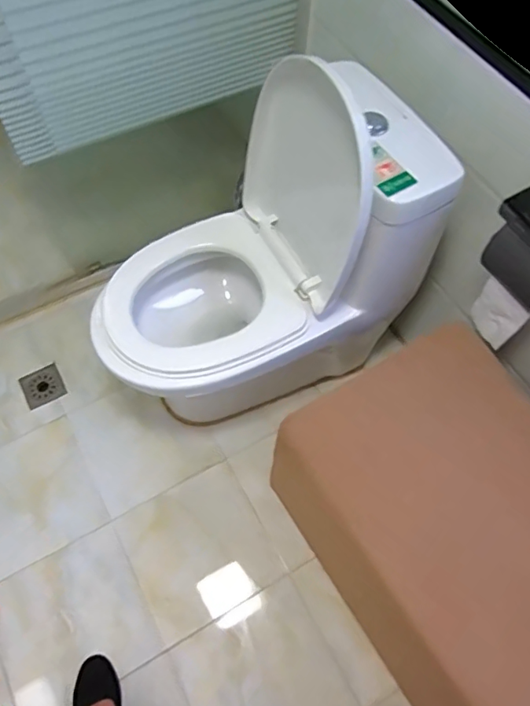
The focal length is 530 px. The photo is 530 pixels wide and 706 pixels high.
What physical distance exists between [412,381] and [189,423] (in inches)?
21.86

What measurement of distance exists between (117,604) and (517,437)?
92.7 cm

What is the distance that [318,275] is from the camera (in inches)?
41.67

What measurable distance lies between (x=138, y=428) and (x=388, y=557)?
670 millimetres

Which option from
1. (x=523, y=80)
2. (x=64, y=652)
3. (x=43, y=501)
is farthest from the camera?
(x=43, y=501)

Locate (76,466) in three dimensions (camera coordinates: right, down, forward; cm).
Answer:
(-46.0, 27.8, 128.7)

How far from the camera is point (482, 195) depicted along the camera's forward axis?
1116 mm

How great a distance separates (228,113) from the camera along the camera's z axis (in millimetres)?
1640

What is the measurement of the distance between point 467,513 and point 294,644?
0.480m

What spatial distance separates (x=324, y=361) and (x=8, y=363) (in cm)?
83.5

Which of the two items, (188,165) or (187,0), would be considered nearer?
(187,0)

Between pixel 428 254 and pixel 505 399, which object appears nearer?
pixel 428 254

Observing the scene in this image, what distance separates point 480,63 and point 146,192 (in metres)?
1.067

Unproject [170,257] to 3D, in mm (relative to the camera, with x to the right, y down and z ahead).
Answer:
(-194, -195, 1075)

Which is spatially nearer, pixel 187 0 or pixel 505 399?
pixel 187 0

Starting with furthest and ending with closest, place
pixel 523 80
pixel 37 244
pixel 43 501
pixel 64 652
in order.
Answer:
1. pixel 37 244
2. pixel 43 501
3. pixel 64 652
4. pixel 523 80

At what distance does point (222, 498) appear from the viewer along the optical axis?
4.088 feet

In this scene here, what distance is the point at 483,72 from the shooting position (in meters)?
1.029

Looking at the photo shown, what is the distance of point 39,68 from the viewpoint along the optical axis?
97.9 cm

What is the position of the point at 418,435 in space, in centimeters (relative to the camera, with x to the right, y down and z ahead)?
(35.4, 18.9, 121.1)

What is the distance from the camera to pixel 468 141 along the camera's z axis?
42.90 inches

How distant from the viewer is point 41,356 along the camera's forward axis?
140.5 cm

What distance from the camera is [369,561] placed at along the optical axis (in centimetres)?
120.0
